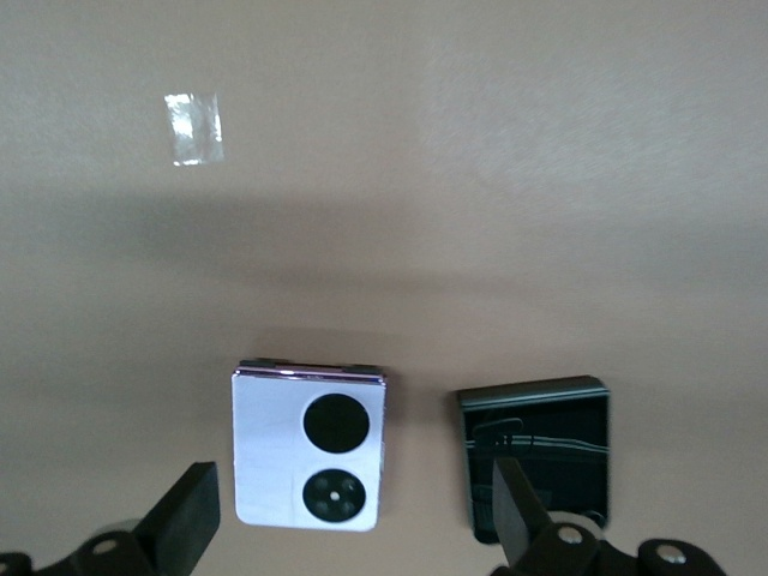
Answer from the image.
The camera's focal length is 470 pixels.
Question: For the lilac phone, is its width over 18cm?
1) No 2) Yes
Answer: 1

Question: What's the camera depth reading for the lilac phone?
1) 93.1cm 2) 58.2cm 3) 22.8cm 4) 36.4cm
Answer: 3

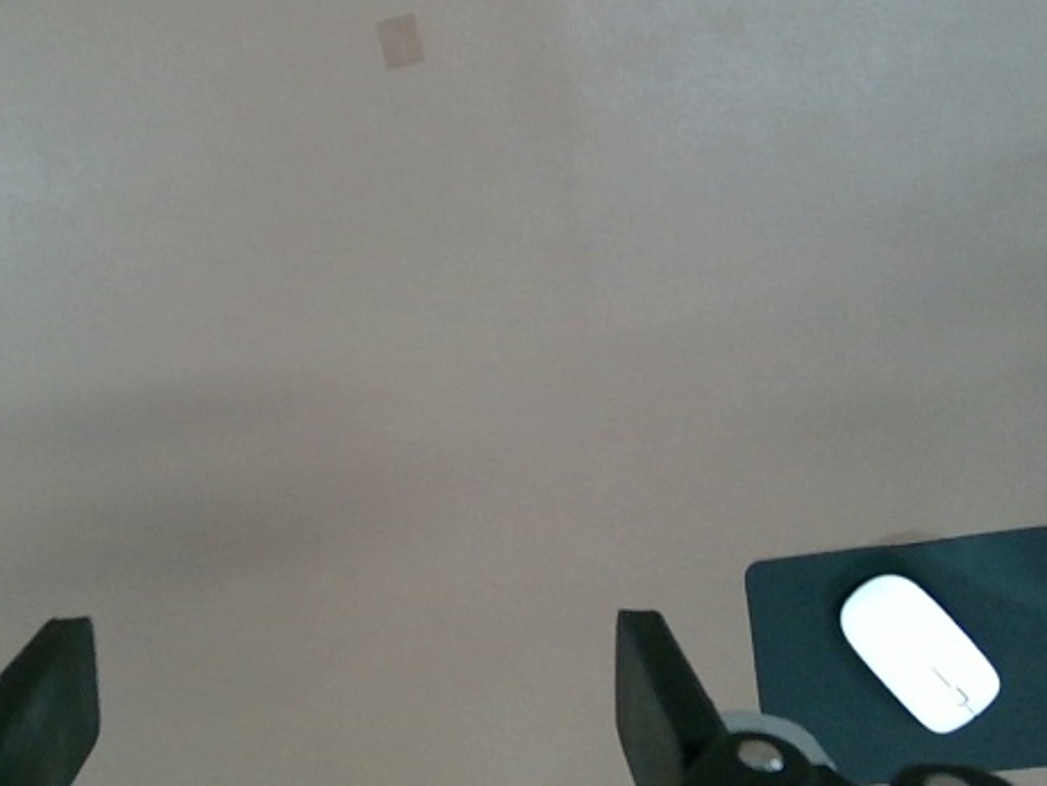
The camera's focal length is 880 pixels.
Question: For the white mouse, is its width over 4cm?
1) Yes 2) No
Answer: 1

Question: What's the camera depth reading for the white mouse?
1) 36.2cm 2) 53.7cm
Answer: 2

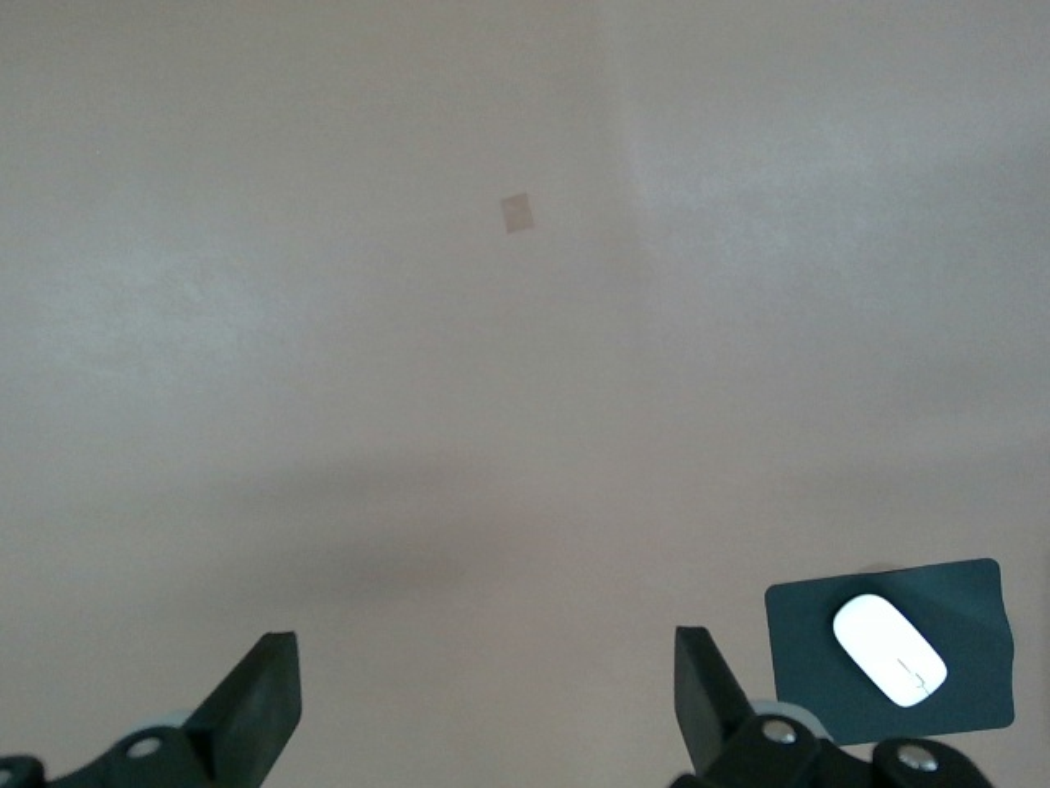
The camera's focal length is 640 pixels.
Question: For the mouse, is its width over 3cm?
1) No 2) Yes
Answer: 2

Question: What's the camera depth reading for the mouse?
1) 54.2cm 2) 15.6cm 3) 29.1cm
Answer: 1

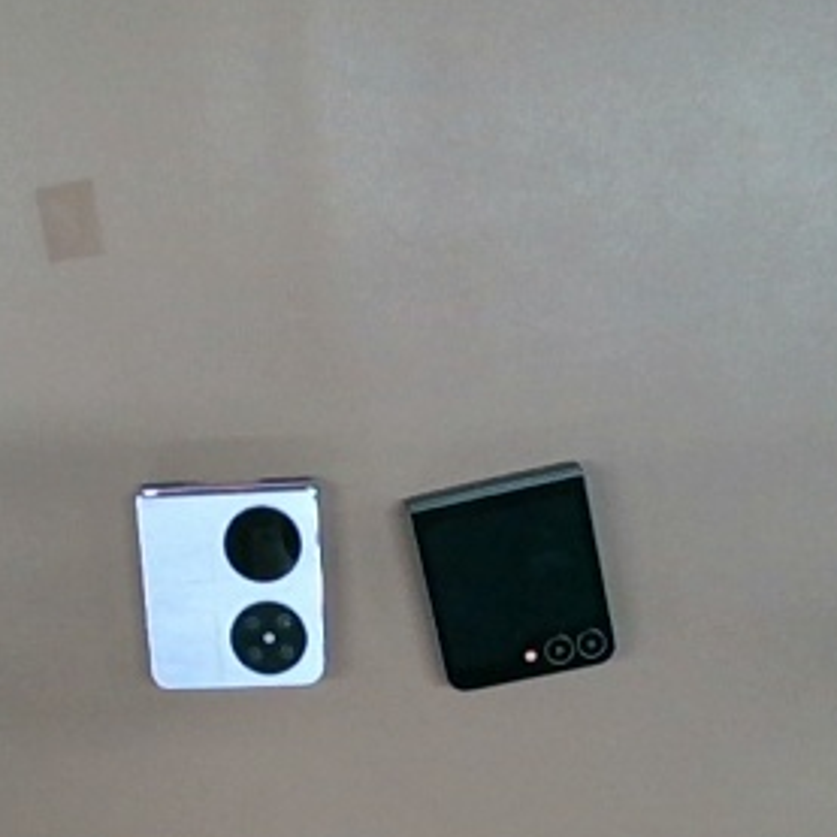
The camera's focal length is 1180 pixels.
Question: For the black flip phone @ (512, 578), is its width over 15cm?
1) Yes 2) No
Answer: 2

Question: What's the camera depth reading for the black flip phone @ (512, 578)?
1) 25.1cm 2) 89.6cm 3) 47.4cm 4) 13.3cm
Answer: 3

